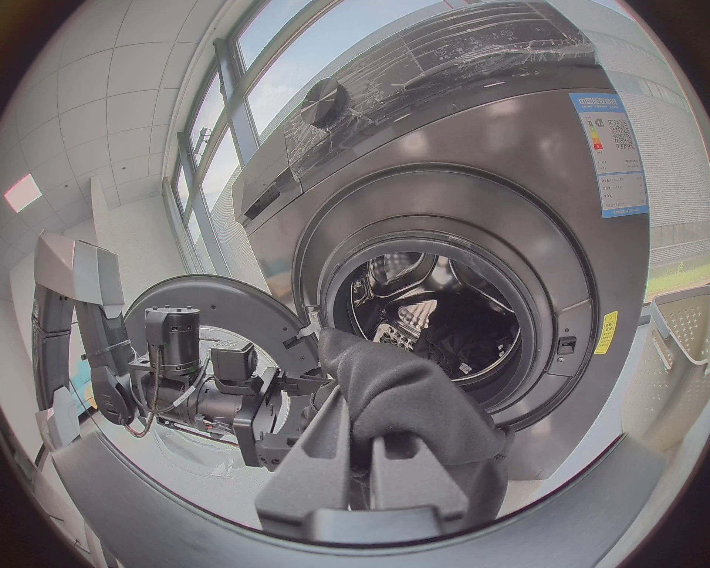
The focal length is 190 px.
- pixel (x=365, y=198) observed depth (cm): 20.8
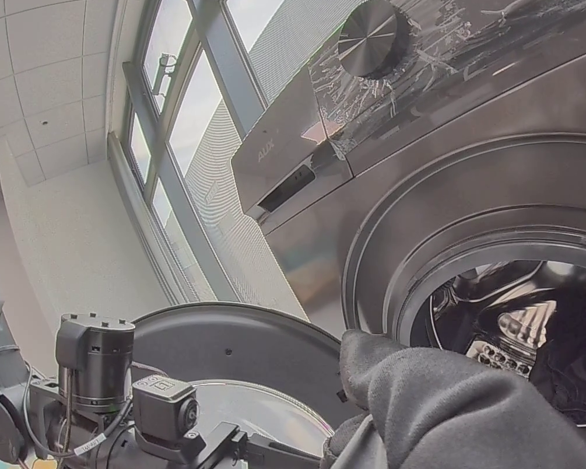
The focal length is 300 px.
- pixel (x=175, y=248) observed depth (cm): 365.0
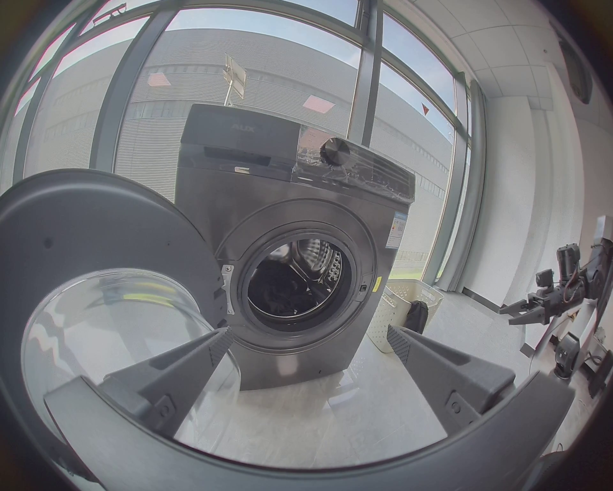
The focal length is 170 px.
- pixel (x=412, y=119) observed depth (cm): 102.4
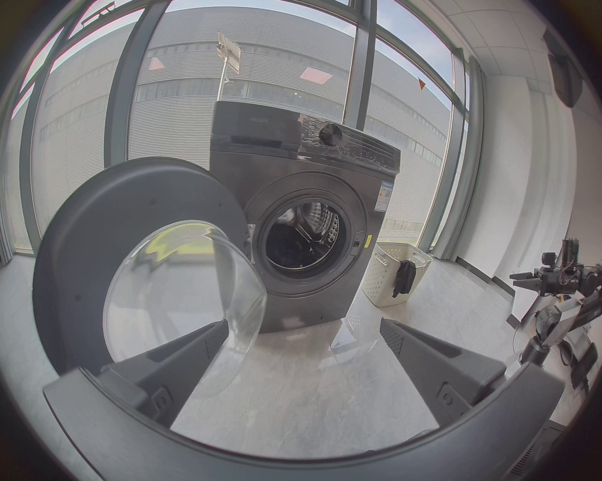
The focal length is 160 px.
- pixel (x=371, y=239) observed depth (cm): 61.1
